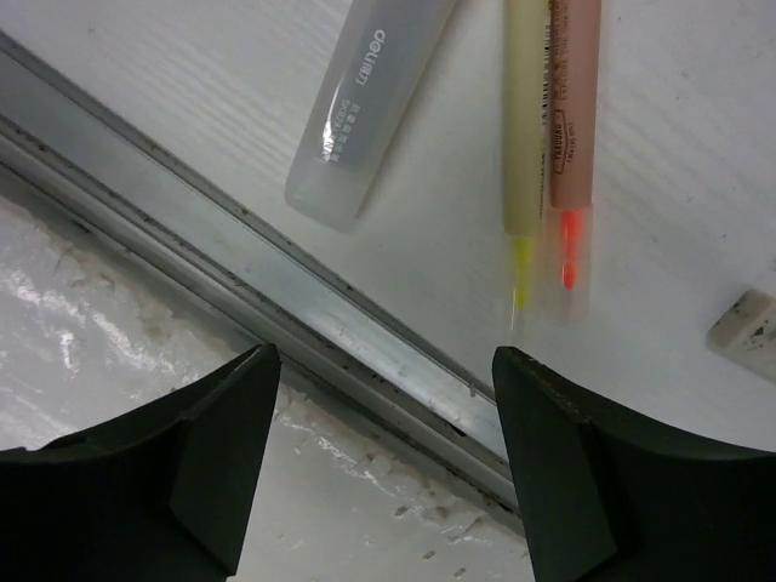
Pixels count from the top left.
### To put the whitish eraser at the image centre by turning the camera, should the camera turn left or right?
right

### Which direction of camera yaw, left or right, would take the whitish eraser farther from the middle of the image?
left

